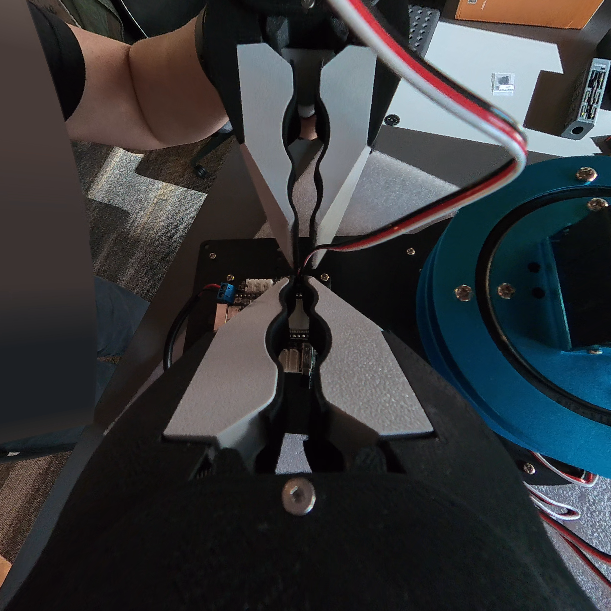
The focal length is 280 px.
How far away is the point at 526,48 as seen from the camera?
649mm

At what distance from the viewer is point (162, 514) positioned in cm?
4.8

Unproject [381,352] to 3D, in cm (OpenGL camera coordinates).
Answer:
(2.4, -1.5, -8.8)

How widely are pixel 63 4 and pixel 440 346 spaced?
1624mm

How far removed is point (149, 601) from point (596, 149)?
2.894 feet

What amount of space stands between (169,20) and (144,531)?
1.52 meters

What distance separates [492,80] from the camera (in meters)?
0.64

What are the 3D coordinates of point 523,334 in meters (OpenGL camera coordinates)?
(0.078, -0.010, -0.100)

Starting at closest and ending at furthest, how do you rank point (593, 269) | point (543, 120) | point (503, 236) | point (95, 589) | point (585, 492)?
point (95, 589) < point (593, 269) < point (503, 236) < point (585, 492) < point (543, 120)

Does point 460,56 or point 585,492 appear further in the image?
point 460,56

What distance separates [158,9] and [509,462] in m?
1.52

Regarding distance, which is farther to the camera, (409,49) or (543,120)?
(543,120)

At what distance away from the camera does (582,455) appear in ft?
0.29

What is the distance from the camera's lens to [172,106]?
0.923 ft

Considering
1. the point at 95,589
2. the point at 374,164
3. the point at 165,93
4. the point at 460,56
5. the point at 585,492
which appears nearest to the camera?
the point at 95,589

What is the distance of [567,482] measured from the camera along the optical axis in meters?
0.14

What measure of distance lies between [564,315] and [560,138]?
746 mm

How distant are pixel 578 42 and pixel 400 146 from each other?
0.84 m

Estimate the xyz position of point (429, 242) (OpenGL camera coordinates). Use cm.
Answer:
(8.3, 4.2, -18.7)

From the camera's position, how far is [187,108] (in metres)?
0.28

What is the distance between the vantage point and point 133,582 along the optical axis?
41 millimetres

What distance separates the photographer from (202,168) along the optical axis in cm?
151.6
